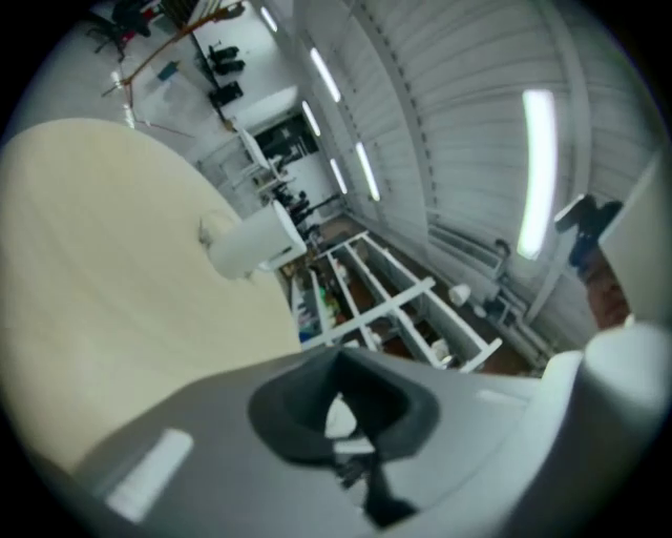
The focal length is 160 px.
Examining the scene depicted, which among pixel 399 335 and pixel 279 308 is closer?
pixel 279 308

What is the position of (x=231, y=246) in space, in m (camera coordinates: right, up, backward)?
(-0.301, 0.063, -0.397)

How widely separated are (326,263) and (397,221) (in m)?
2.009

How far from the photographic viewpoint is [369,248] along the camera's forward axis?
3226mm

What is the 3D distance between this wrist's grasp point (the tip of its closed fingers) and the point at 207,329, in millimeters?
349

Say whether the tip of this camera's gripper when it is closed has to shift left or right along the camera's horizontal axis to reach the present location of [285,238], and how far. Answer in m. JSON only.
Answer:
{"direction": "left", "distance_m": 0.159}

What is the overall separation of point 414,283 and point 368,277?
0.680 metres

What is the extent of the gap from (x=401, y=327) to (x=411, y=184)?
2475 mm

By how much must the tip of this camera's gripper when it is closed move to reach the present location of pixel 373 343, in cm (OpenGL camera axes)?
(35.4, -70.6, -139.1)

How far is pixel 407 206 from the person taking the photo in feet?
9.760

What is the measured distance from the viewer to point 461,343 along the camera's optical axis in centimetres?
126.5

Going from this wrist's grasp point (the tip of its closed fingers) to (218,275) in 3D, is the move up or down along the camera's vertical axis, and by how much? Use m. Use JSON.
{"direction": "up", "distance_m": 0.032}

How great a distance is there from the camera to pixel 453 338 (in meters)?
1.408

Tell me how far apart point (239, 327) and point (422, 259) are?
3.215 meters

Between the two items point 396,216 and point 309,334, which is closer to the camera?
point 309,334

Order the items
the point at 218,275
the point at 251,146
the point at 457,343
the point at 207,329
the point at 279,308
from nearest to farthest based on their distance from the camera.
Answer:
the point at 207,329, the point at 218,275, the point at 279,308, the point at 457,343, the point at 251,146

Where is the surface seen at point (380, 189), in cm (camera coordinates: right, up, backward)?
(107.1, 197.7, -363.3)

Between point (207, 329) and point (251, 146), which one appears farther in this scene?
point (251, 146)

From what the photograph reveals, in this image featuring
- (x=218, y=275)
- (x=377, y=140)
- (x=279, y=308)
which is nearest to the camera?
(x=218, y=275)

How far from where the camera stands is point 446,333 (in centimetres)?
150.7

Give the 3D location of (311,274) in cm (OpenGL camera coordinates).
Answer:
(-48.3, -11.3, -286.3)

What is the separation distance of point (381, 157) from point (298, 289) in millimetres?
3199

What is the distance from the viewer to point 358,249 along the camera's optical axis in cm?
348.6

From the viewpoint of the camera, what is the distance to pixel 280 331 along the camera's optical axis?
0.584 meters

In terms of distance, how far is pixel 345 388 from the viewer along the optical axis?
0.096m

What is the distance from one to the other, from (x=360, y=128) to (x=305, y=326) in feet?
13.811

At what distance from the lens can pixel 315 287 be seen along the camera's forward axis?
96.93 inches
